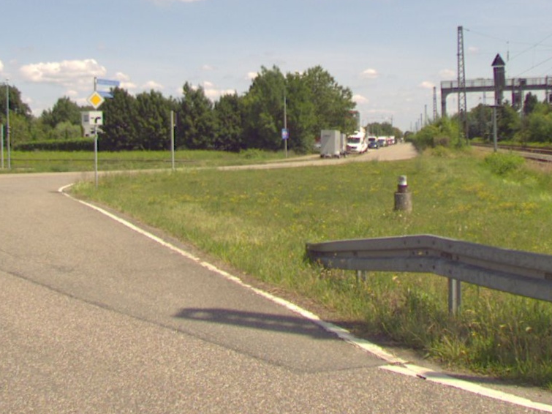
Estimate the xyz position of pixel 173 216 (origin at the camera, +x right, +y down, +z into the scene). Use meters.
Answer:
(-2.11, 0.19, 15.02)

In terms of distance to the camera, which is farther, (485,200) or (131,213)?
(485,200)

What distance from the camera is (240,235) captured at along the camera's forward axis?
473 inches

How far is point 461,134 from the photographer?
6209 cm

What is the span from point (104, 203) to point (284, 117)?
5933 cm

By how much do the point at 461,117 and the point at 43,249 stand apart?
55.2 m

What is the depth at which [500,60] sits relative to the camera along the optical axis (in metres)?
44.1

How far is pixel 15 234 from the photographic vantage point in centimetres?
1226

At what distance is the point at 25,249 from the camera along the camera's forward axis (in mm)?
10613

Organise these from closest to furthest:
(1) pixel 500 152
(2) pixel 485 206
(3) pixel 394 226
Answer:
1. (3) pixel 394 226
2. (2) pixel 485 206
3. (1) pixel 500 152

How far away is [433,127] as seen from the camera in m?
66.7

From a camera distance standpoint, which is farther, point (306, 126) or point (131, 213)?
point (306, 126)

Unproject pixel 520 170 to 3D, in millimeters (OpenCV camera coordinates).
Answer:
(11416, -1714, 34891)

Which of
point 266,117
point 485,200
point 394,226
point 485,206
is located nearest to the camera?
point 394,226

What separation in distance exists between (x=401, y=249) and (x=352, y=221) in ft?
17.6

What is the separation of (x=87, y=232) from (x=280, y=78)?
6660 centimetres

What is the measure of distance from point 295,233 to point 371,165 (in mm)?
33188

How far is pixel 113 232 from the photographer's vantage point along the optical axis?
41.9 feet

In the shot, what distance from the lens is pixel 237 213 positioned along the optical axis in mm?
16431

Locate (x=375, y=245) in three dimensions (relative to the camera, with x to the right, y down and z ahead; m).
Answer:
(1.39, 0.51, 10.50)

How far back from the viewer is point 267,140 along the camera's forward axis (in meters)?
78.5

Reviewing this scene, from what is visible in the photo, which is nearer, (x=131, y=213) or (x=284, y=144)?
(x=131, y=213)

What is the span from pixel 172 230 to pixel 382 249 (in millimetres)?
4064
